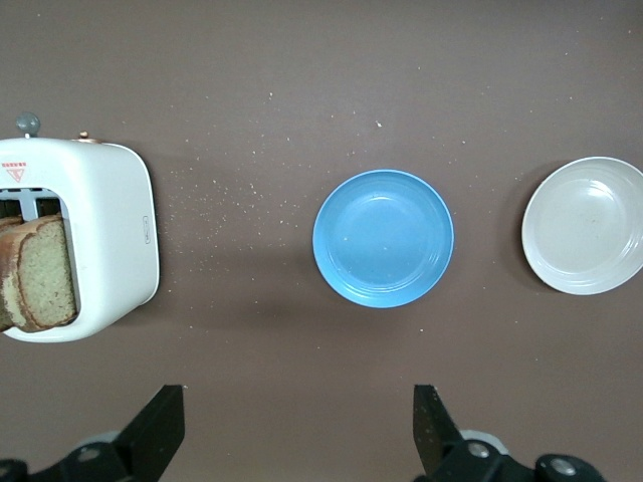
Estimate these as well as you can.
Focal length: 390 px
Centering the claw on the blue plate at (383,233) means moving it 9 cm to the right and 4 cm up.
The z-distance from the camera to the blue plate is 56 cm.
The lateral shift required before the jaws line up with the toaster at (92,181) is 24 cm to the left.
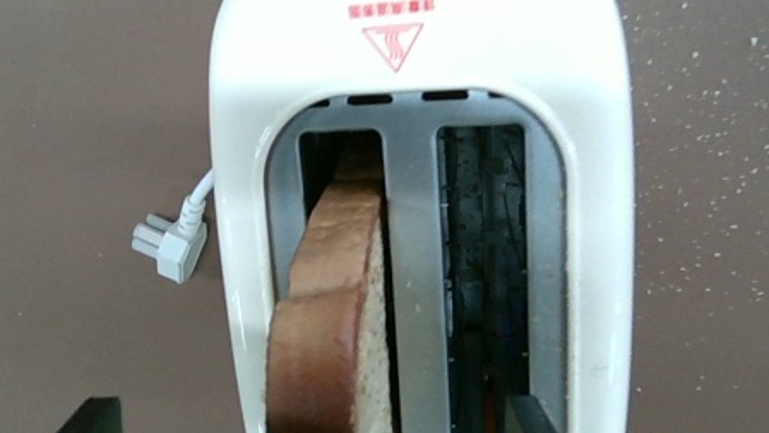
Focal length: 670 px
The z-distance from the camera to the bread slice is 14 cm.
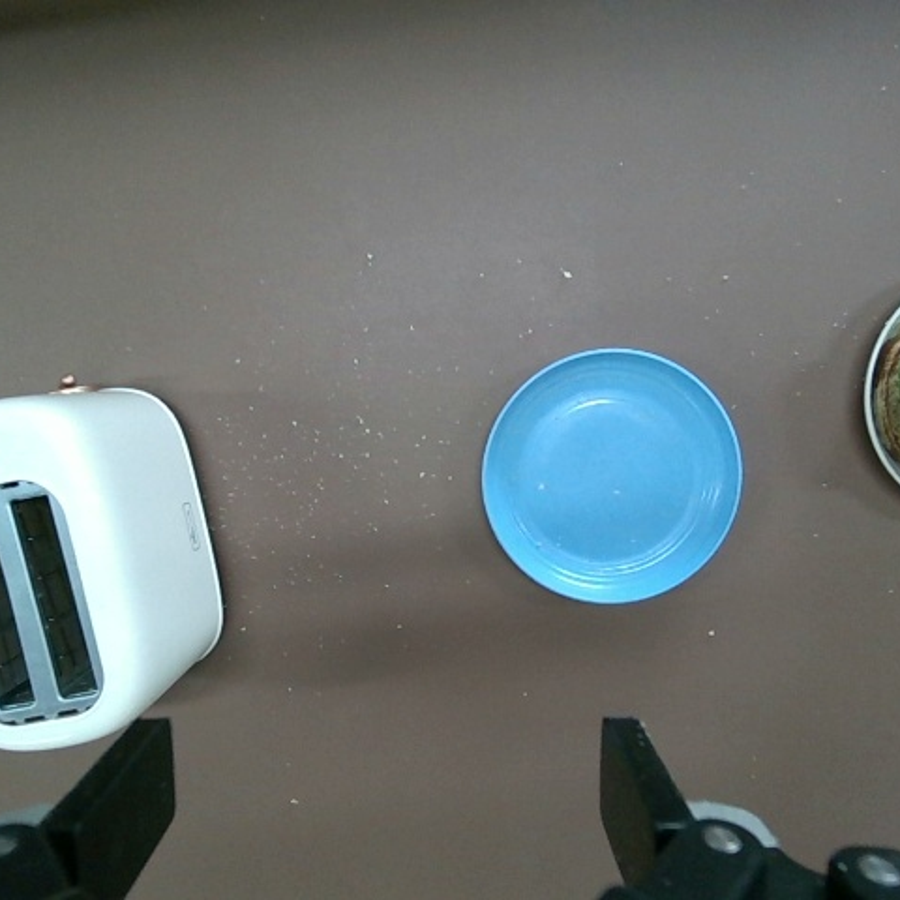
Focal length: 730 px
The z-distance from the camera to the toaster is 46 cm.
